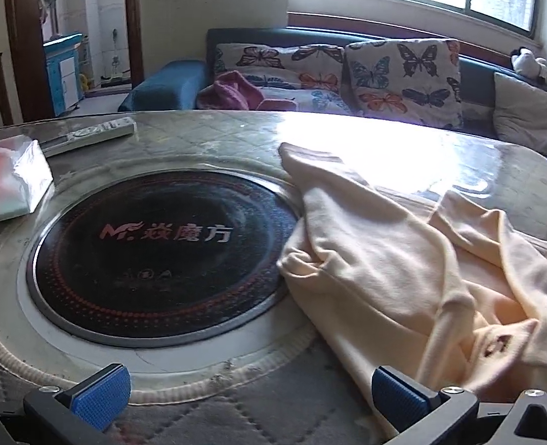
**Question:** Does pixel (x=151, y=117) or pixel (x=115, y=297) sit farther from the camera?
**Answer:** Pixel (x=151, y=117) is deeper.

**Question:** What is the depth value of pixel (x=311, y=119)?
**Answer:** It's about 55.9 centimetres away.

**Question:** What depth would a depth sensor at the camera report for pixel (x=308, y=238)?
**Answer:** Somewhere near 28.3 centimetres.

**Question:** Find the depth of pixel (x=433, y=58).
**Answer:** That's 165.5 centimetres.

**Question:** What's the depth to pixel (x=288, y=420)?
**Answer:** Pixel (x=288, y=420) sits about 16.8 centimetres away.

